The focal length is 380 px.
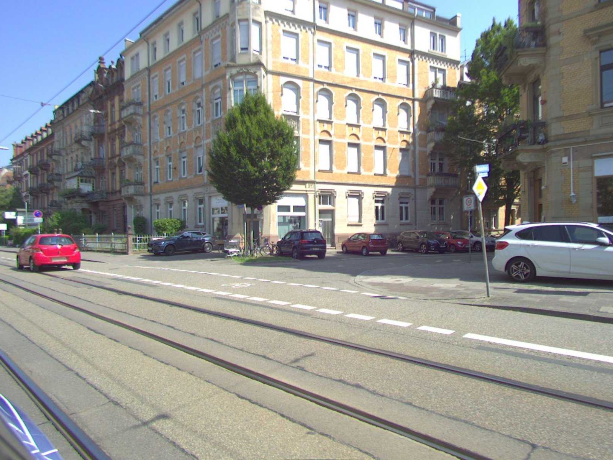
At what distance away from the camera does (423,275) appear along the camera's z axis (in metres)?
12.3

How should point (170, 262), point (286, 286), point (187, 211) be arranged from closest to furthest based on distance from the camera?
point (286, 286), point (170, 262), point (187, 211)

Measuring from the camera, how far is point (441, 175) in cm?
3298

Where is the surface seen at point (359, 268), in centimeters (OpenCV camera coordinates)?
(229, 161, 1618)

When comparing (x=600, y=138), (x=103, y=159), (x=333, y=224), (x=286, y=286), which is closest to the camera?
(x=286, y=286)

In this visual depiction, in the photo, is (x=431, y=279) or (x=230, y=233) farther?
(x=230, y=233)

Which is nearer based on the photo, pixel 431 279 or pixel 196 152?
pixel 431 279

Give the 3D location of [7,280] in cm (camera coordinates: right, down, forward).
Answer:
(-980, 162, 1296)

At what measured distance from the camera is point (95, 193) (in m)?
46.7

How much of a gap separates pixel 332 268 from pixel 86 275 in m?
9.36

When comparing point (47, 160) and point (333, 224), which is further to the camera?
point (47, 160)

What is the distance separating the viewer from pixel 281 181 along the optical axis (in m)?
20.8

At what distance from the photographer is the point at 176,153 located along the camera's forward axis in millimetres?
33344

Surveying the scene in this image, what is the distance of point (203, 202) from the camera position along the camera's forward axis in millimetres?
35532

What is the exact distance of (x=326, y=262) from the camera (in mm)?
20274

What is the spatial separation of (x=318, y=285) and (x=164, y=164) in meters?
28.1

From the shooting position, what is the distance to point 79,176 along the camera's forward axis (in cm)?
4567

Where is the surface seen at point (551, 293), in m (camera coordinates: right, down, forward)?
(5.39, 1.35, 8.19)

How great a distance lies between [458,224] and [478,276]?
25376mm

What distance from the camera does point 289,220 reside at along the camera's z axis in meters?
28.6

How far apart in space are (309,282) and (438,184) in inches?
967

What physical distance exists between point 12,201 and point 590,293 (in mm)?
77173

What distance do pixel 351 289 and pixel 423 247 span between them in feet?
57.2
